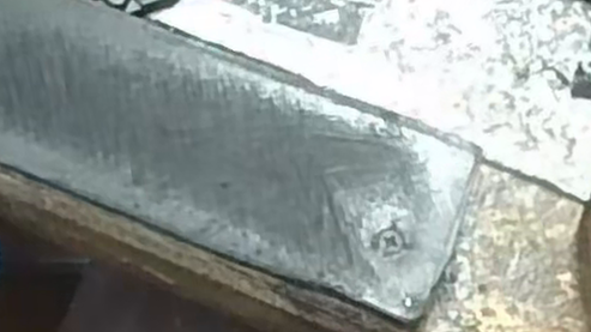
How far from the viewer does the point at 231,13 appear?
28.8cm

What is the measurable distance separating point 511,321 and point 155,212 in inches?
4.01

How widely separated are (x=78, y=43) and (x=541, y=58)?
14.3cm

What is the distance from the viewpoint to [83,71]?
0.861ft

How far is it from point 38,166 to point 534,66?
0.504 ft

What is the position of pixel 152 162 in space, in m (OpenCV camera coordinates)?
(-0.041, -0.001, 0.251)

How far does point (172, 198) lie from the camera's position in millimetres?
247

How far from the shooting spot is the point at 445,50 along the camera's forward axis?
0.942ft

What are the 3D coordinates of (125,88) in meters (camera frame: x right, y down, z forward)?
(-0.050, -0.023, 0.260)

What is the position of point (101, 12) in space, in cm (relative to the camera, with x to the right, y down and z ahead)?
(-6.0, -4.7, 27.2)

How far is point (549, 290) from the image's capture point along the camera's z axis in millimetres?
257

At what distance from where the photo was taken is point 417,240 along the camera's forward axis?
0.248m

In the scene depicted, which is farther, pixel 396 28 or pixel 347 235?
pixel 396 28

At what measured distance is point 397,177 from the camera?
25.5cm

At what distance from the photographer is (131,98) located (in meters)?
0.259

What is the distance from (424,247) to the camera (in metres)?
0.247

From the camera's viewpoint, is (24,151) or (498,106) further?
(498,106)

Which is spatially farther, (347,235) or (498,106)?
(498,106)

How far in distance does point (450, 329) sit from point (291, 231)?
51 mm

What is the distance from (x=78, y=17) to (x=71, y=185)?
57 mm

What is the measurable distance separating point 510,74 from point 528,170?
0.108 feet
